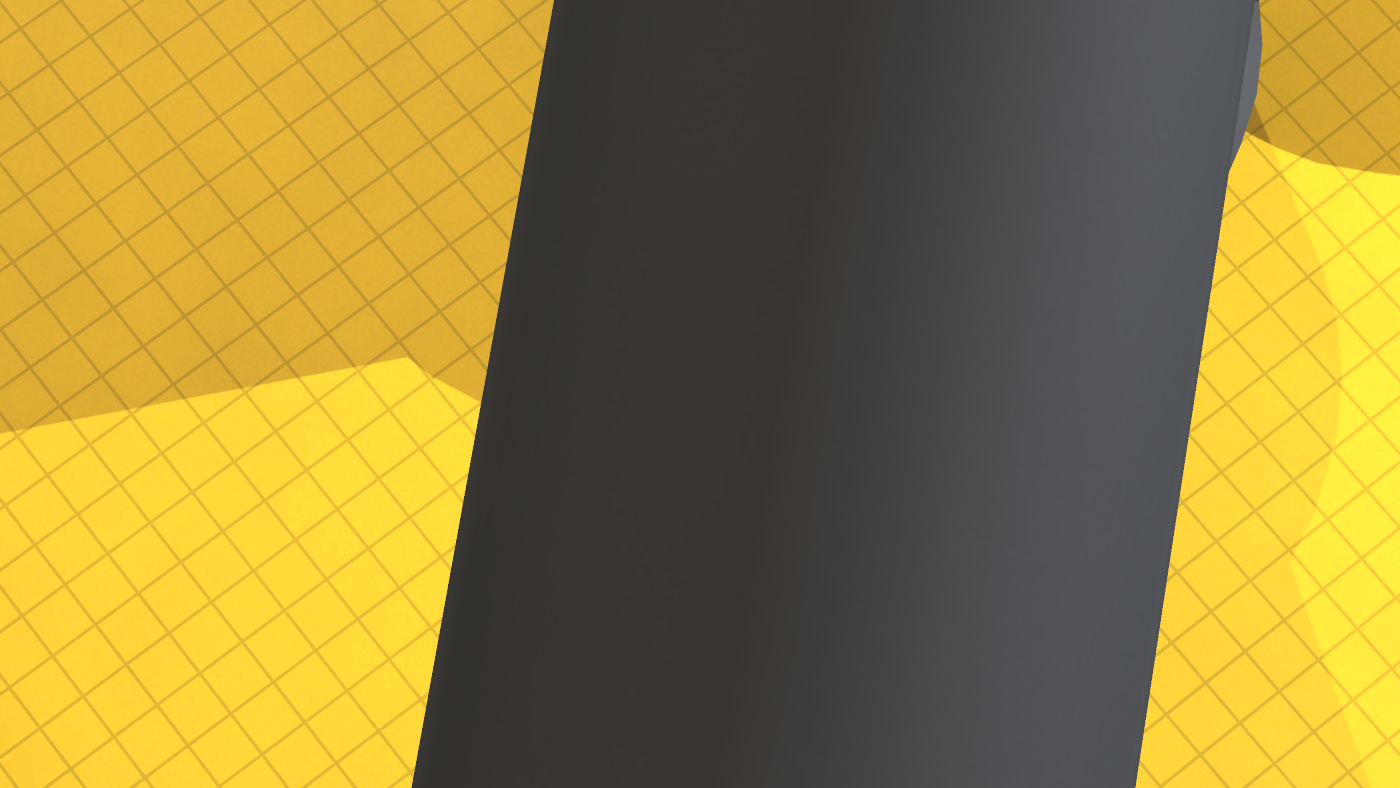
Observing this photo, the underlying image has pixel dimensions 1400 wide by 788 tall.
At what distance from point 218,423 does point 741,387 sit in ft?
1.18

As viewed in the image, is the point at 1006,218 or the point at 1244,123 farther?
the point at 1244,123

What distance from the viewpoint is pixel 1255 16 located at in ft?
2.14

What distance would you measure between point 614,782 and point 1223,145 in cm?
8.4

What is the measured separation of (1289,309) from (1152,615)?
34.5 cm

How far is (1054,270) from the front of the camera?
0.32 metres

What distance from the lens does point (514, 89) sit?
0.68 metres

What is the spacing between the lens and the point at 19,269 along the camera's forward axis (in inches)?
26.22

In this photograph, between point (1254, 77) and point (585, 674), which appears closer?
point (585, 674)

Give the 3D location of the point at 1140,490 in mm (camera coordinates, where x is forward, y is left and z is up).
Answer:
(324, -39, -9)

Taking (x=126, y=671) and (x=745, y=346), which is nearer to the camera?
(x=745, y=346)

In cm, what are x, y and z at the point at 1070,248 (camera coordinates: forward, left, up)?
(31.7, -3.2, 1.3)

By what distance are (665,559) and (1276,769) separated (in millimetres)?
351

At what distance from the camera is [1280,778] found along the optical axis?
25.28 inches

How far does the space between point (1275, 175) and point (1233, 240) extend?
15 mm

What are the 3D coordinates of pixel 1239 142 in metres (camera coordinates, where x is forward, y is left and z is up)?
(0.645, -0.095, 0.044)

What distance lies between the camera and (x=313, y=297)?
0.67 m

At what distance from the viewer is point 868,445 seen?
0.31 meters

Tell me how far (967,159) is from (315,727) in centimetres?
34.9

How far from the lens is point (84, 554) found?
650mm

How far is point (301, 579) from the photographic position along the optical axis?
0.65 metres
